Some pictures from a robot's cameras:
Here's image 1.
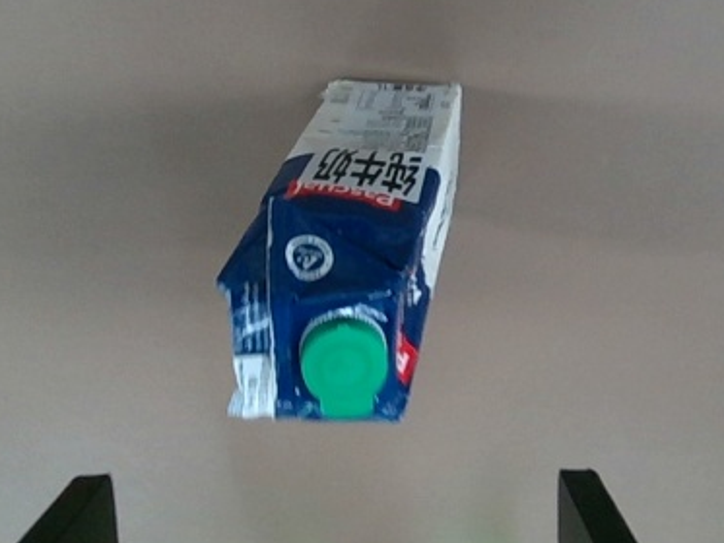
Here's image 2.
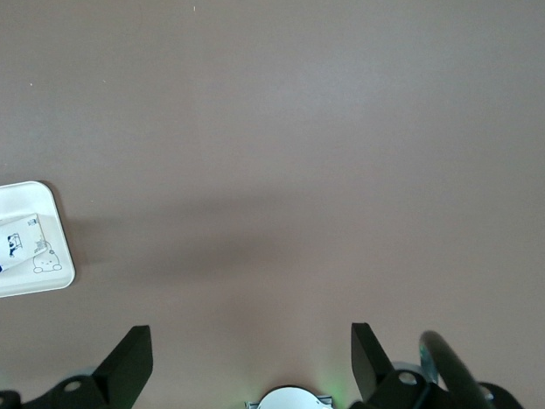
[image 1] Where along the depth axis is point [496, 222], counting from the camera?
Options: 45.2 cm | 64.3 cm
45.2 cm
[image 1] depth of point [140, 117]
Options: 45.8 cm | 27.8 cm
45.8 cm
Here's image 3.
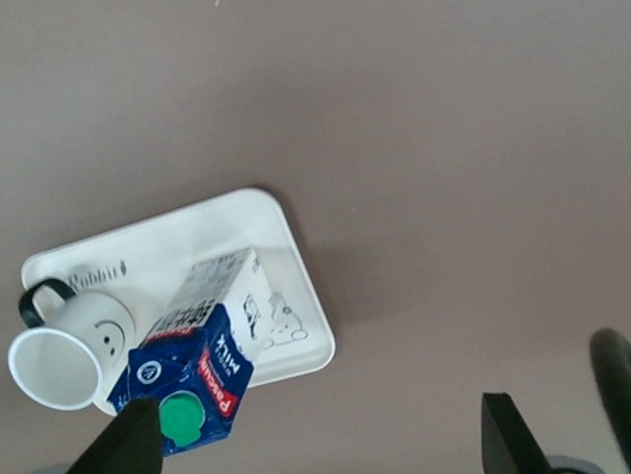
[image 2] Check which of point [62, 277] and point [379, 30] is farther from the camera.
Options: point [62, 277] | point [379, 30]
point [62, 277]
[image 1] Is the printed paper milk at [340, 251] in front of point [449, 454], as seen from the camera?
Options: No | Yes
Yes
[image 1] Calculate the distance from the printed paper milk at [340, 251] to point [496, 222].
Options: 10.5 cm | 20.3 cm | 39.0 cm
20.3 cm
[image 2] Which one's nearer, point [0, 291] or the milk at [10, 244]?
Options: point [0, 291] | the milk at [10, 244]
the milk at [10, 244]
